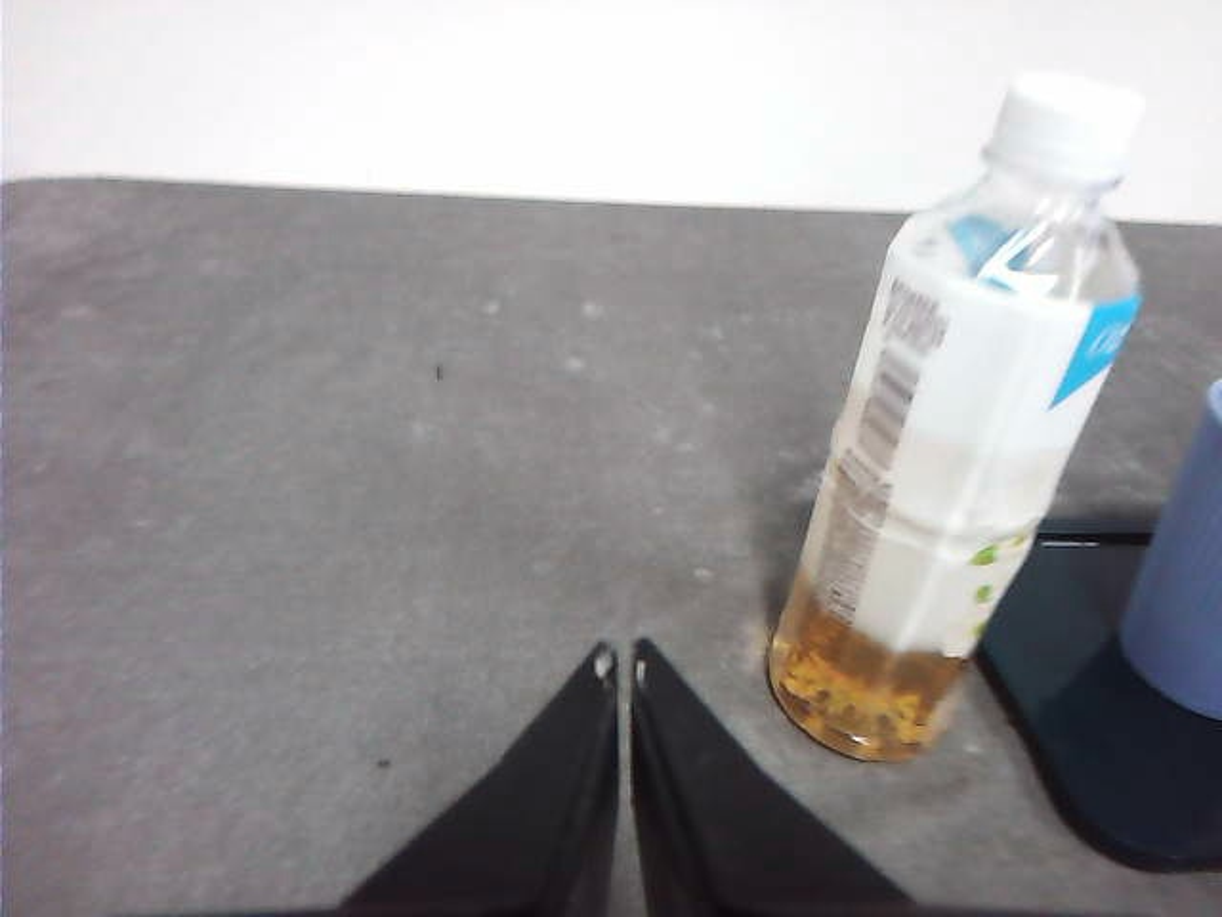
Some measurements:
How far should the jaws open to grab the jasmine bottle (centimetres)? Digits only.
6

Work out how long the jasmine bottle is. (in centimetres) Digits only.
21

